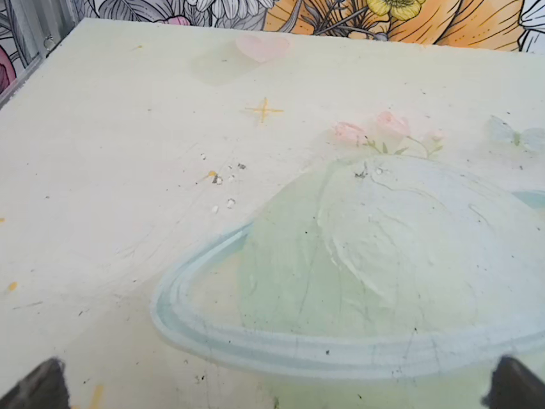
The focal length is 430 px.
estimated depth of the spot at pixel (76,234) - 26cm
d(the spot at pixel (140,203), the spot at pixel (27,355)) - 9cm
the spot at pixel (27,355)/the spot at pixel (140,203) farther from lens - the spot at pixel (140,203)
camera depth of the spot at pixel (403,191) - 28cm
depth of the spot at pixel (142,128) - 32cm
